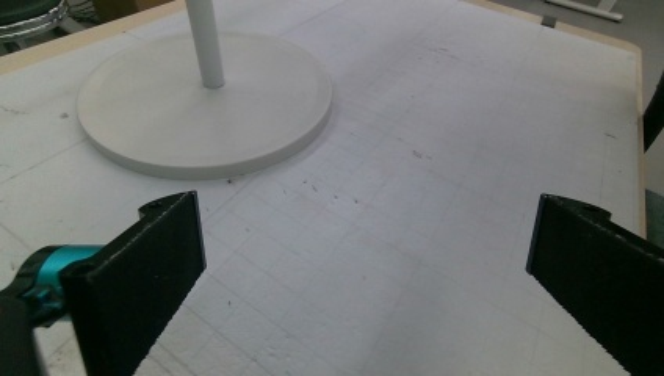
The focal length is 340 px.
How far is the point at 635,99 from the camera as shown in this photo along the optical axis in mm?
376

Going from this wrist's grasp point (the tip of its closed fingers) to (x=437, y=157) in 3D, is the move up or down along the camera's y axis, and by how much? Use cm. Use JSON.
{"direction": "up", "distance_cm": 3.3}

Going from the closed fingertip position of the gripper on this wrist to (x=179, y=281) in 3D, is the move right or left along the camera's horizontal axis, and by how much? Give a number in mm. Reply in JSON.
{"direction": "left", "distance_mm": 48}

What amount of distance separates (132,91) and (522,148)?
33.8cm

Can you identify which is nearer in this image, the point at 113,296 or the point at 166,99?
the point at 113,296

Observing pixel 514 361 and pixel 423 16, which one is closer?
pixel 514 361

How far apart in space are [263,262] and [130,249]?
0.137 metres

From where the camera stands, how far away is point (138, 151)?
0.238 metres

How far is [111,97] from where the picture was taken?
0.276m

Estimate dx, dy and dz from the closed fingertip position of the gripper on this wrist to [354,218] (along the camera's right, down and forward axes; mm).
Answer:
(5, 13, 114)

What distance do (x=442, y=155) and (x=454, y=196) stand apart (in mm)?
45

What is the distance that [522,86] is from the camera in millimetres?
371

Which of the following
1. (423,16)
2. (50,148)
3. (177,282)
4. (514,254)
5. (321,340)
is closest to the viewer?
(177,282)

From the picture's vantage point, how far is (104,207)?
0.707 feet

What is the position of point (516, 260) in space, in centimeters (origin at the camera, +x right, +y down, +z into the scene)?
(11.8, 4.7, 21.7)

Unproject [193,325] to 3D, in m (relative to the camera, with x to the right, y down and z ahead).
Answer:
(-0.071, 0.070, 0.172)

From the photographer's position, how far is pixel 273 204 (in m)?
0.230

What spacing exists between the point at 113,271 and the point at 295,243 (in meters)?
0.151

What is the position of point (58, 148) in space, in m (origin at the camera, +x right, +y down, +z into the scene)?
(-0.200, -0.029, 0.247)

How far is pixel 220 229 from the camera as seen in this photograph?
0.697 ft

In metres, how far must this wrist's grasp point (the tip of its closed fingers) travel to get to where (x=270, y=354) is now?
0.100

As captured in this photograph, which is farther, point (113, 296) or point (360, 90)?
point (360, 90)

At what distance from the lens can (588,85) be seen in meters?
0.388

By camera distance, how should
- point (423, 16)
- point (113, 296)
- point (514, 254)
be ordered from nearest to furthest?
point (113, 296) → point (514, 254) → point (423, 16)

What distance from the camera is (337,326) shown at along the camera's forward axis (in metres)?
0.179

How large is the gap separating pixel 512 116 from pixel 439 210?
15.9cm

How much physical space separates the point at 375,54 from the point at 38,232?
0.343 m
